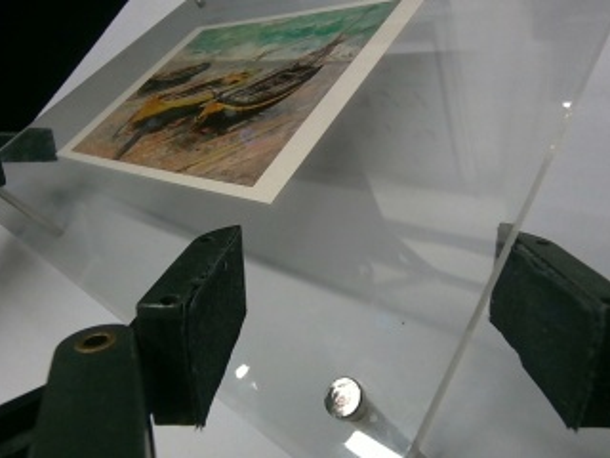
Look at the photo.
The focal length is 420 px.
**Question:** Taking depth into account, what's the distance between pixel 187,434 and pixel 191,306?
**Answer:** 0.127 m

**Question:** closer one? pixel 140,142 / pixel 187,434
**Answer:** pixel 187,434

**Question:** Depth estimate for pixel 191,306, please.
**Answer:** 0.069 m

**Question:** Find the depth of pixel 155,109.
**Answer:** 0.227 m

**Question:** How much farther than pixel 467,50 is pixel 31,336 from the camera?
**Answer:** 0.086 m

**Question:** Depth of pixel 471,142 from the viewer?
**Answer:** 0.161 m

